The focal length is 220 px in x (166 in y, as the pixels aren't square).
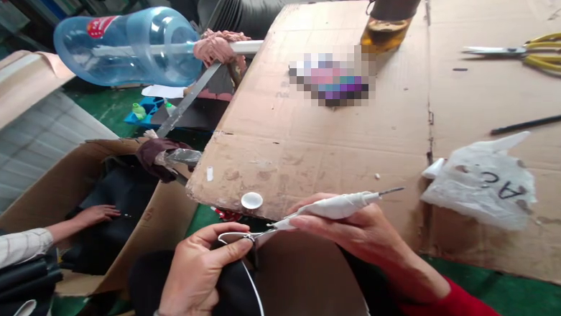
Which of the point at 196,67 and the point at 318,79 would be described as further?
the point at 196,67

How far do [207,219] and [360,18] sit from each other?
106.6 centimetres

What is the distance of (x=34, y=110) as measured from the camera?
72.3cm

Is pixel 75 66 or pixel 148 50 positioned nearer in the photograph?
pixel 148 50

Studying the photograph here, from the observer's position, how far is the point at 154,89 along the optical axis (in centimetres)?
140.0

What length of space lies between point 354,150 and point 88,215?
81.2 centimetres

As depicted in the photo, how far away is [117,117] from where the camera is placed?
143.3cm

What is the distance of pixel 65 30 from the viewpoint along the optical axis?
0.56m

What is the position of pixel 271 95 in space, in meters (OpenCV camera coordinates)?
(-0.021, -0.161, 0.442)

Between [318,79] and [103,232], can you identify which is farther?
[103,232]

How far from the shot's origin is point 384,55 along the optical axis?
47.6 cm

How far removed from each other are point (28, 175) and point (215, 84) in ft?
3.13

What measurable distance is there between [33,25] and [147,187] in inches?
87.95

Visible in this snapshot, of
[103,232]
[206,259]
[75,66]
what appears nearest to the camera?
[206,259]

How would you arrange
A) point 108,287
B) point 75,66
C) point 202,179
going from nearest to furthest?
point 202,179
point 108,287
point 75,66

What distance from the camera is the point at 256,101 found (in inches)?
17.11

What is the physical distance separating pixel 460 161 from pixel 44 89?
1.24m

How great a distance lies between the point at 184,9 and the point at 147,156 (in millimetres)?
1568

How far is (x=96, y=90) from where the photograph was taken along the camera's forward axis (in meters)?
1.66

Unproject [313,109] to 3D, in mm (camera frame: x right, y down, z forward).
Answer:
(54, -113, 412)

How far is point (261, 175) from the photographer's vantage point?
0.35 meters

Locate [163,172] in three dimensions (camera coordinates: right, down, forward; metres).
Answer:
(-0.268, 0.044, 0.475)

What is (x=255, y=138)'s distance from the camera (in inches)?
15.27
